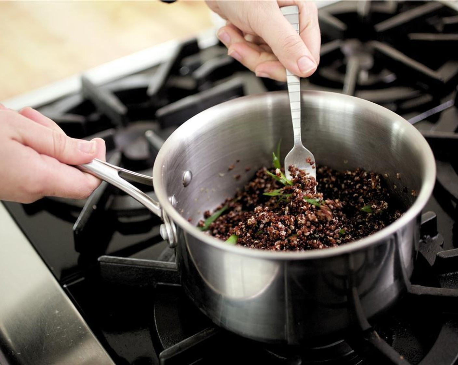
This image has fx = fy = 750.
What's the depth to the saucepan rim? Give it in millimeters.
About 461 millimeters.
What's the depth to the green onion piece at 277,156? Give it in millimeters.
About 654 millimeters.
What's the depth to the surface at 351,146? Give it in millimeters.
About 622 millimeters.
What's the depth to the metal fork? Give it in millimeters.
About 608 millimeters.
